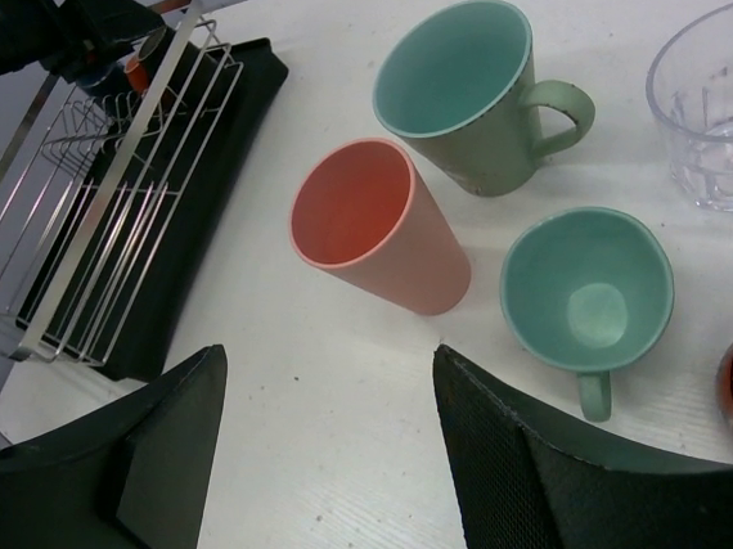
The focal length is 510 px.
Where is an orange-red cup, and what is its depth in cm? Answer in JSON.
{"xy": [368, 225], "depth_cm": 36.6}
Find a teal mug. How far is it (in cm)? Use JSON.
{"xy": [457, 91], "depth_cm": 38.3}
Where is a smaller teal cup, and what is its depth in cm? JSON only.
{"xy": [588, 274], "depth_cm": 31.6}
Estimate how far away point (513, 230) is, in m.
0.371
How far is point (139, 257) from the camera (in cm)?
53.2
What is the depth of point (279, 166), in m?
0.555
